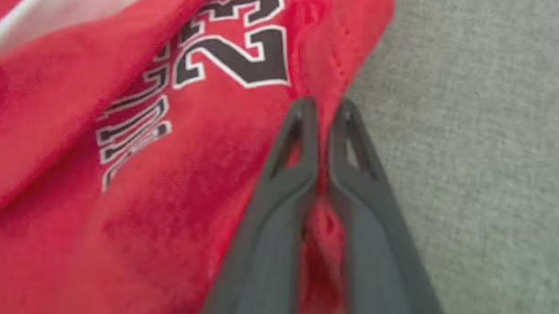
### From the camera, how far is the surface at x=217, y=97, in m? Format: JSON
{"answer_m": 0.104}

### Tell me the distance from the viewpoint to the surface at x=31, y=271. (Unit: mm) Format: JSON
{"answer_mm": 113}

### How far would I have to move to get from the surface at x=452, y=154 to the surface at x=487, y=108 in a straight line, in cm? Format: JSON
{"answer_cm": 2.0}

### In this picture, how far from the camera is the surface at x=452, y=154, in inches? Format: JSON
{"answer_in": 4.8}

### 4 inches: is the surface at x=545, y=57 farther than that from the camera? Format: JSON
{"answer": true}

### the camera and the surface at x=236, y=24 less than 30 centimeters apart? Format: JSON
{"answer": true}

